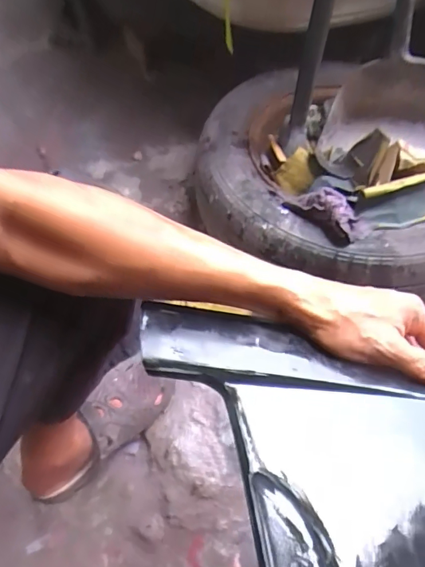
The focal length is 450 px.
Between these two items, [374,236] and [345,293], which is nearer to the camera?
[345,293]

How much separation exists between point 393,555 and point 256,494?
151mm

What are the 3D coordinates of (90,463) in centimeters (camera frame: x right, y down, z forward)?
(-18.2, 26.9, 67.1)

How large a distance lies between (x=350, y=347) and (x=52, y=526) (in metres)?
0.573

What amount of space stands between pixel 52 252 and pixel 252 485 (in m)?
0.222

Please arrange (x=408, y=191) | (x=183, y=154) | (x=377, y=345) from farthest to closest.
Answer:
(x=183, y=154) → (x=408, y=191) → (x=377, y=345)

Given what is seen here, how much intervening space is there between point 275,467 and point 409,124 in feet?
2.351

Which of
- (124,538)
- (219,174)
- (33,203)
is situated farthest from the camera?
(219,174)

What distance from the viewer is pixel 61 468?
2.045 ft

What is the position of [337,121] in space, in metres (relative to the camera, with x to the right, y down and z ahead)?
(0.251, -0.327, 0.903)

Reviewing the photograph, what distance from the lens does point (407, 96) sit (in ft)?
2.690

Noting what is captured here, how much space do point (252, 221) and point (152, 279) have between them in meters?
0.408

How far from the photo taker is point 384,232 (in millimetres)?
723

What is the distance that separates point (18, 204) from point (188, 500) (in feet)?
1.704

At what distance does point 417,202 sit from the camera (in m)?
0.733

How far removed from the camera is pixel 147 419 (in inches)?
27.77

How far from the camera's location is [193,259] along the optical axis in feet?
1.139

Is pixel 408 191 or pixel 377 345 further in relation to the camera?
pixel 408 191

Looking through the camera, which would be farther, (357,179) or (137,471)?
(357,179)

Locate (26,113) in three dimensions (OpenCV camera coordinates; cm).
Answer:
(-57.8, -52.8, 139.1)

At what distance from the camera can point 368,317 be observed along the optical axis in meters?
0.348

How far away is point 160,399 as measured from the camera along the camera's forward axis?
0.706 m

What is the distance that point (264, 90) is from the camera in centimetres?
85.8
